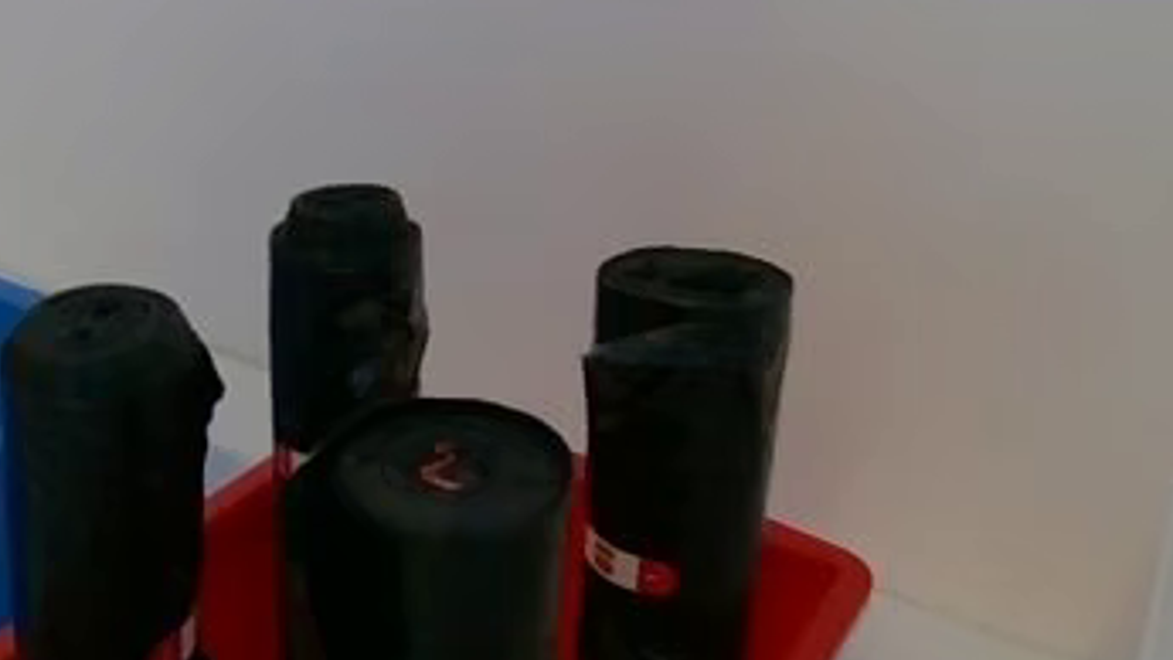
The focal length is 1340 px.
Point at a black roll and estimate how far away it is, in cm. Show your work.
Location: (110, 375)
Endpoints: (15, 610), (196, 604)
Apparent size = sqrt((196 - 15)^2 + (610 - 604)^2) = 181 px
True size ≈ 3.6 cm
Distance from the camera = focal length * true size / apparent size = 1340 * 3.6 / 181 = 26.7 cm
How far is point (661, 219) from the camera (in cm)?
47.9
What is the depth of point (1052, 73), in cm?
39.5
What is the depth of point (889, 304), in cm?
44.7
